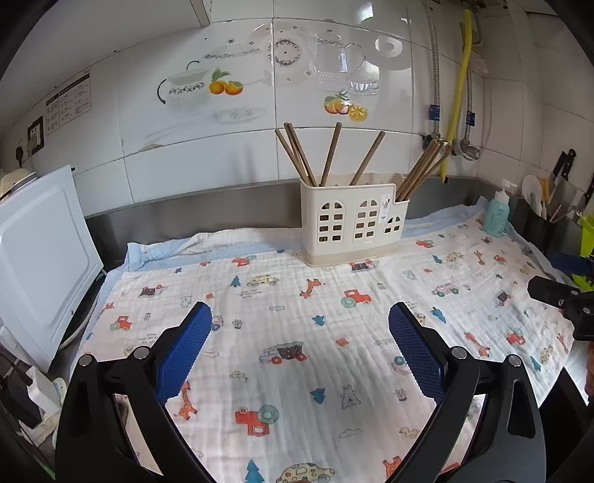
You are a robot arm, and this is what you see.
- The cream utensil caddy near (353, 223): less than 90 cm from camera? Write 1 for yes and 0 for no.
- 1
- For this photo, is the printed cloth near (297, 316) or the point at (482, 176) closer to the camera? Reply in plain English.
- Of the printed cloth near (297, 316) and the point at (482, 176), nearest the camera position is the printed cloth near (297, 316).
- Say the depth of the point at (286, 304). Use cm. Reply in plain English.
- The point at (286, 304) has a depth from the camera of 31.5 cm.
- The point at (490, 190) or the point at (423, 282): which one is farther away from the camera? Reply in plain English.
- Depth comparison of the point at (490, 190) and the point at (423, 282): the farther is the point at (490, 190).
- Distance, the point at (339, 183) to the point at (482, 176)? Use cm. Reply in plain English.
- The real-world distance between the point at (339, 183) and the point at (482, 176) is approximately 57.4 cm.
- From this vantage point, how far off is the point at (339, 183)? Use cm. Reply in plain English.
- The point at (339, 183) sits 38.5 cm from the camera.
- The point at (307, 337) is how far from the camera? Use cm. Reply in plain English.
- The camera is separated from the point at (307, 337) by 26.6 cm.
